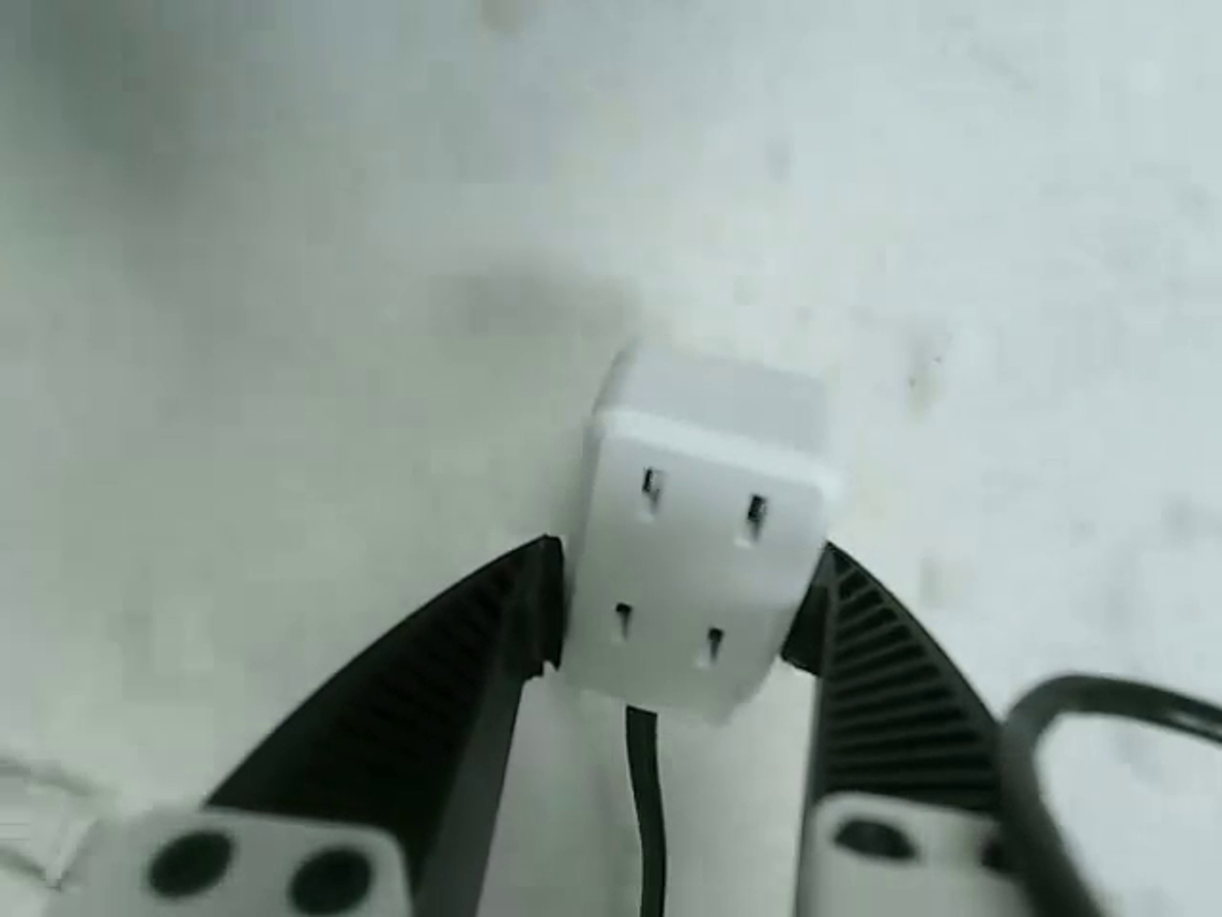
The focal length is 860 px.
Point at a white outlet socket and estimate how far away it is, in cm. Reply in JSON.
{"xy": [701, 556], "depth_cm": 11.8}
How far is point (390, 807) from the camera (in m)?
0.081
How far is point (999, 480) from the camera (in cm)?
15.9
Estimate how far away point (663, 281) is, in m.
0.162
